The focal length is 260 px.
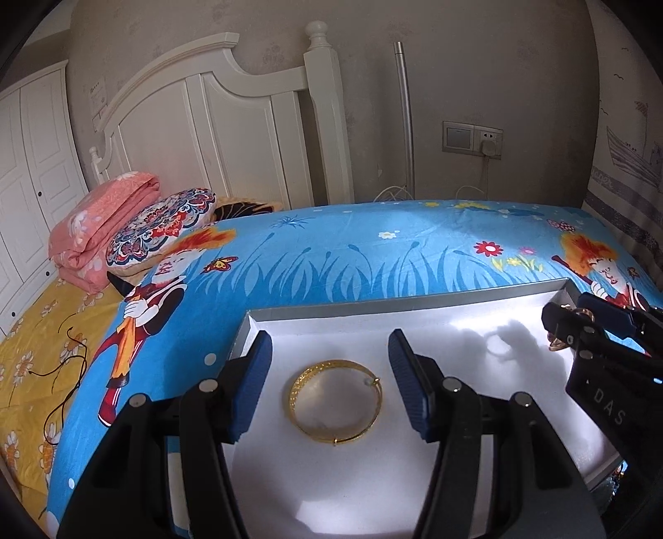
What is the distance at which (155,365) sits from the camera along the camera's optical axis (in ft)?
0.638

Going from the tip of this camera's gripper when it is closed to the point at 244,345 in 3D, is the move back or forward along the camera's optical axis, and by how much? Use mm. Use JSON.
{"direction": "forward", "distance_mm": 50}

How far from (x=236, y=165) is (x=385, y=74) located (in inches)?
21.56

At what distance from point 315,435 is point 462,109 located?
2.452ft

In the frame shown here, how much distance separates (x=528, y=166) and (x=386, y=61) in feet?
1.618

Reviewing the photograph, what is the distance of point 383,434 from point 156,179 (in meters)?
1.202

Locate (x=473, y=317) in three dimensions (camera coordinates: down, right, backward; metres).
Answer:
(0.036, 0.115, -0.180)

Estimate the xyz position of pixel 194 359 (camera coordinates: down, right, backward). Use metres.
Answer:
(0.078, -0.123, -0.199)

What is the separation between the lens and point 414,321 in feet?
0.617

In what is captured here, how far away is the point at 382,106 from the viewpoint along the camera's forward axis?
57.8 centimetres

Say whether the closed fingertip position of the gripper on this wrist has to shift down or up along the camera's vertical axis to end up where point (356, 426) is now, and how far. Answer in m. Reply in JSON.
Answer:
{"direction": "down", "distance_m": 0.062}

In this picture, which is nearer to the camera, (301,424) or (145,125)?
(301,424)

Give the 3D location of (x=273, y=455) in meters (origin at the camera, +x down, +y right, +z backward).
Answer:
(0.116, -0.036, -0.129)

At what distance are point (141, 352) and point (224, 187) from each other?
0.762m

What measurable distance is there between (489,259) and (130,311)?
17.61 inches

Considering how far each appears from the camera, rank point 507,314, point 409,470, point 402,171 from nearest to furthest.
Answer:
point 409,470 → point 507,314 → point 402,171

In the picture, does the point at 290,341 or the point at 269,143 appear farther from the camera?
the point at 269,143

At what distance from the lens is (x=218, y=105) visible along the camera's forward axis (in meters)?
0.640

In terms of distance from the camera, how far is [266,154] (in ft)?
2.349

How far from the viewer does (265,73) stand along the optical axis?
0.584m

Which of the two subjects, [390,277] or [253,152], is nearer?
[390,277]

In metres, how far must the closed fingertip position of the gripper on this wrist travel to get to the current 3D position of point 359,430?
0.067

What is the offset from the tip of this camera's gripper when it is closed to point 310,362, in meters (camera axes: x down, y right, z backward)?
(0.031, -0.015, -0.048)

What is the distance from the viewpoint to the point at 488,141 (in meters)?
0.536

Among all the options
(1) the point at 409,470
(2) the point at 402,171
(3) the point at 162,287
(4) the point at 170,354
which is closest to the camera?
(1) the point at 409,470

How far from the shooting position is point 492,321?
176 millimetres

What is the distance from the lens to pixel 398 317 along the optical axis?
189 millimetres
